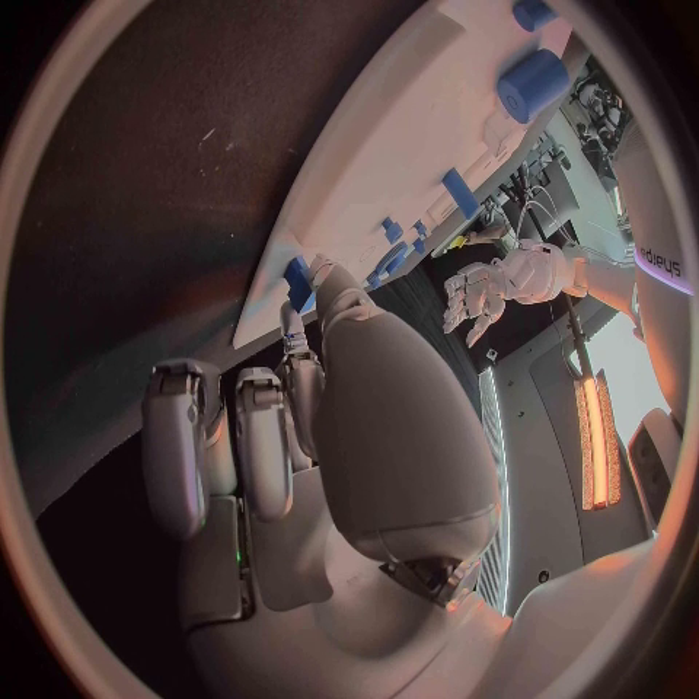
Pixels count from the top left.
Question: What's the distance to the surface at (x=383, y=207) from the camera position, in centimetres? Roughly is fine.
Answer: 12 cm

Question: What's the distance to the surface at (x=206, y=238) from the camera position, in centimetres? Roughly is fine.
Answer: 7 cm

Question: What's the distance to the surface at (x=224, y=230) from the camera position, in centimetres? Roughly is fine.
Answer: 7 cm

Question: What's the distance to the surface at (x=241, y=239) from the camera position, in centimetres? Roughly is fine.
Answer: 8 cm

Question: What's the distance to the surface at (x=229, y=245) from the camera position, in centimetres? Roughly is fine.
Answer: 8 cm

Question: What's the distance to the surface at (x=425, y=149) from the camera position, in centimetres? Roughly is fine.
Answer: 8 cm

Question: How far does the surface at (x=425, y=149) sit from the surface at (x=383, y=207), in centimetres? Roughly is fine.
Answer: 4 cm

